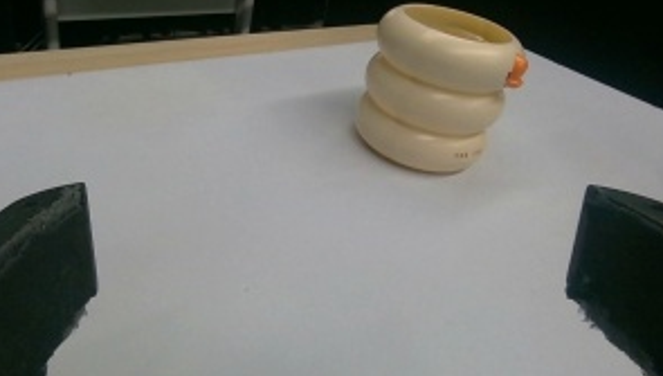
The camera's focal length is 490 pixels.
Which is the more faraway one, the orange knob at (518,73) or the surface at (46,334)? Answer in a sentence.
Of the pair the orange knob at (518,73) and the surface at (46,334), the one farther out is the orange knob at (518,73).
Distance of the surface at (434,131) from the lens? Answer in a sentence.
The distance between the lens and the surface at (434,131) is 344 mm.
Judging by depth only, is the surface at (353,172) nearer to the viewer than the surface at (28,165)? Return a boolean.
false
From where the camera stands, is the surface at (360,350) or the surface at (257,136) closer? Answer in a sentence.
Comparing the surface at (360,350) and the surface at (257,136), the smaller distance from the camera belongs to the surface at (360,350).
